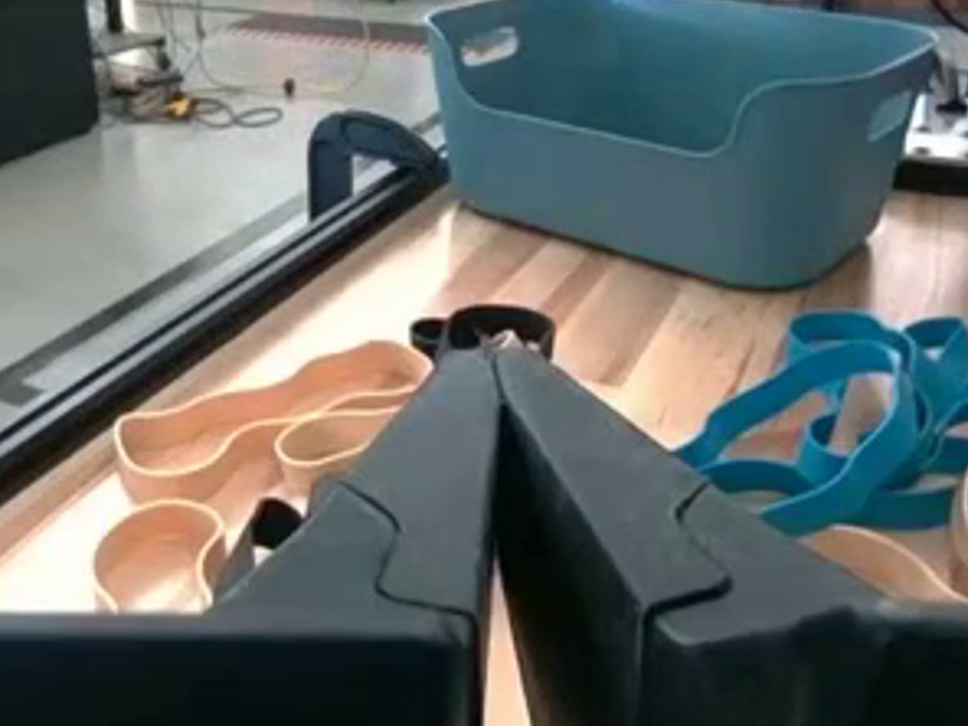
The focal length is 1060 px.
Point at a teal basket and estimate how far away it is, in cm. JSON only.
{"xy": [645, 165], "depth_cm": 58.3}
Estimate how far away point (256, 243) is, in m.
2.962
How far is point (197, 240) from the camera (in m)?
2.996
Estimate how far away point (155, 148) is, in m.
3.795
